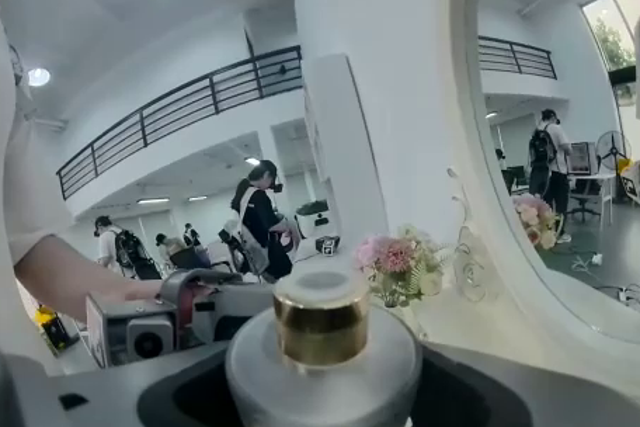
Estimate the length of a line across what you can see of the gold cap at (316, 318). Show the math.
Real size ≈ 3.3 cm
Endpoints: (277, 318), (367, 318)
Size in pixels = 367 − 277 = 90 px
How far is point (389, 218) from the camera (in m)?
1.052
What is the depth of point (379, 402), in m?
0.067
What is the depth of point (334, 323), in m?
0.069
